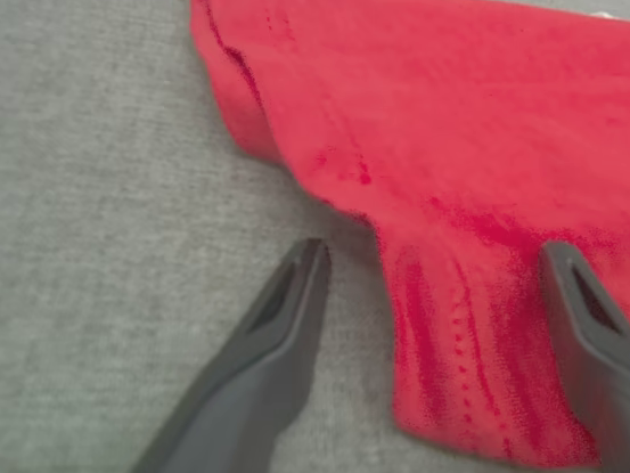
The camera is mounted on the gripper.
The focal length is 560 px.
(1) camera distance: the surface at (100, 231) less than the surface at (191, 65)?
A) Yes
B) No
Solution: A
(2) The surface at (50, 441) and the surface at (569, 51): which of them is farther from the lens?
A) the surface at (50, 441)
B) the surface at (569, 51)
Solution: B
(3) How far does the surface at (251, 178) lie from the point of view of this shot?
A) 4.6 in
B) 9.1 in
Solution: A
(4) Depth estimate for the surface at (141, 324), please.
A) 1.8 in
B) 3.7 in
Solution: B
